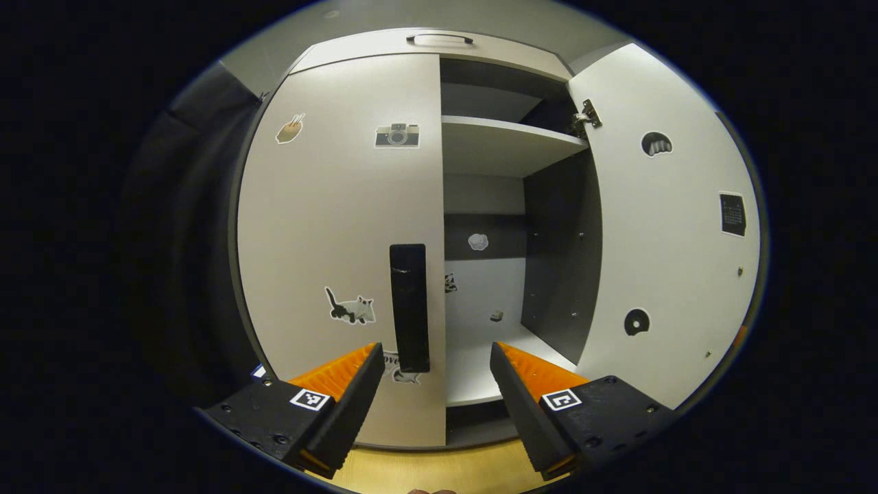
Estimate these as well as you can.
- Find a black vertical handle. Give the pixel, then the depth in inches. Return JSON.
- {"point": [409, 309], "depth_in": 7}
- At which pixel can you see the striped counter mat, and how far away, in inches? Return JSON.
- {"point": null, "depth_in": null}
